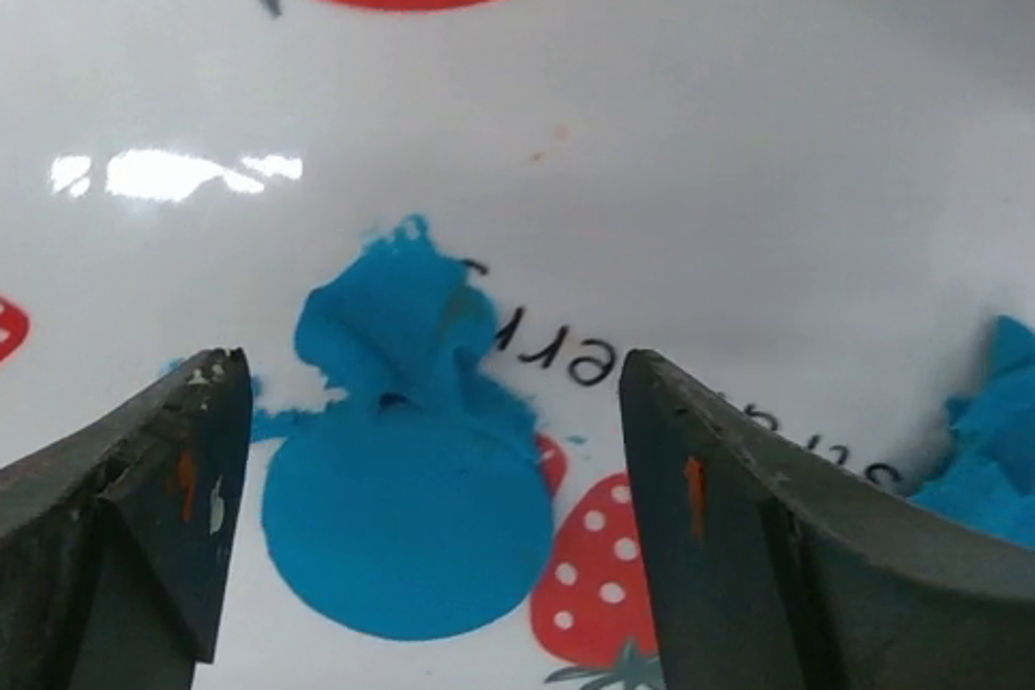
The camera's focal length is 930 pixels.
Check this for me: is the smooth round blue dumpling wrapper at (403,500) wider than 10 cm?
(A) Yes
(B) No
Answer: (B)
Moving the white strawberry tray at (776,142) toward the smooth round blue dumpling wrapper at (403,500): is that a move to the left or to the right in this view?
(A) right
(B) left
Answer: (B)
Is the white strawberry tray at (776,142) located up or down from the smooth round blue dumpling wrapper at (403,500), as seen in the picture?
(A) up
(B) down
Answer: (A)
